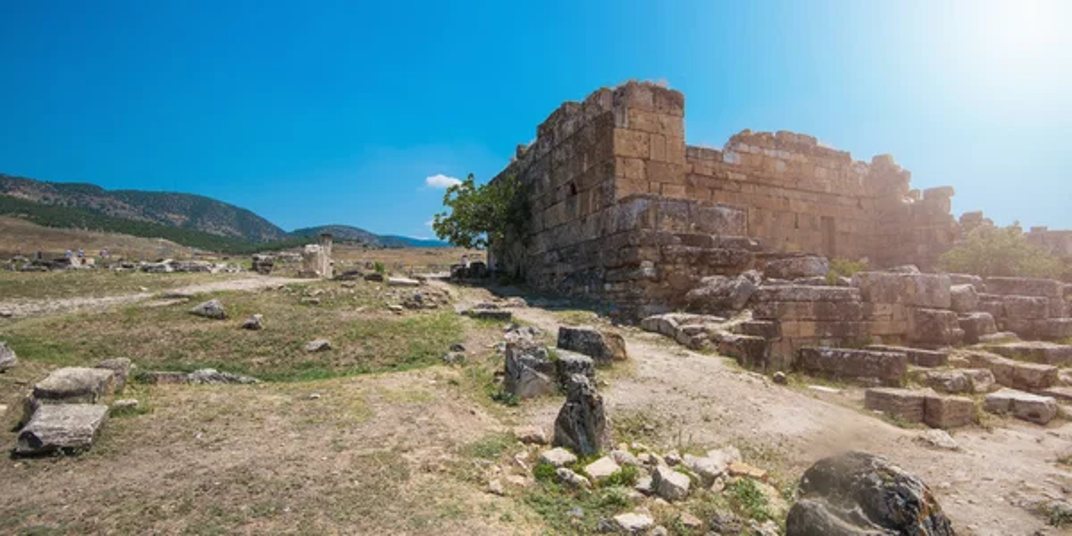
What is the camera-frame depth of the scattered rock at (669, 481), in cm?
351.2
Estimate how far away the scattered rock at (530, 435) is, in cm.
426.4
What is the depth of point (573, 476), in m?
3.580
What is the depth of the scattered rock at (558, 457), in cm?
387.1
